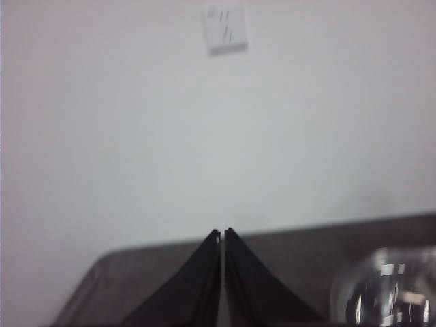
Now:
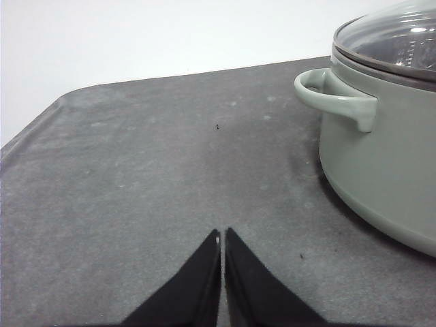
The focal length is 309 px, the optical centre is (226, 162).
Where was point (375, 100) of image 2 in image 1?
out of view
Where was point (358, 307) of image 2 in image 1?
out of view
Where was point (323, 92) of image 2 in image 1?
out of view
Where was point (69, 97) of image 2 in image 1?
[104, 266]
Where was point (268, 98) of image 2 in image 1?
hidden
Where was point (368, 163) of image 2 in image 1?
out of view
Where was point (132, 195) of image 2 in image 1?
out of view
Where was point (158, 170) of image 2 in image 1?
out of view
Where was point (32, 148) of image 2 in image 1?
out of view
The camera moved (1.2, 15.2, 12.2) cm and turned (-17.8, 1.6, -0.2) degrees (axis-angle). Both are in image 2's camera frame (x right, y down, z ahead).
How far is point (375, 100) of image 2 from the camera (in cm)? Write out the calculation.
Same point in image 1: out of view, so can't triangulate
Depth by eye: about 20.2 cm
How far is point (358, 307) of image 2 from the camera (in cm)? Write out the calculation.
Same point in image 1: out of view, so can't triangulate
Depth by eye: about 21.4 cm
